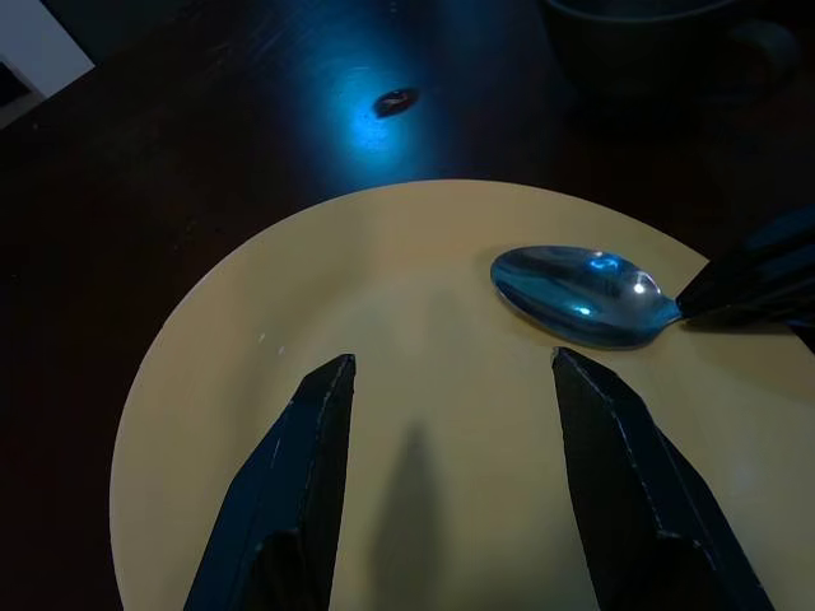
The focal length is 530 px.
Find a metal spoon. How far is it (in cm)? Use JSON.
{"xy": [592, 298], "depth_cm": 17.6}
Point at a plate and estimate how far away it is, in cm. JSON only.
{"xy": [460, 521], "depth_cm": 15.7}
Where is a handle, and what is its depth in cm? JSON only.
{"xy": [762, 283], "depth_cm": 15.1}
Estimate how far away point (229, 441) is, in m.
0.176
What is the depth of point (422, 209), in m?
0.227
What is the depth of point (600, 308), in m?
0.174
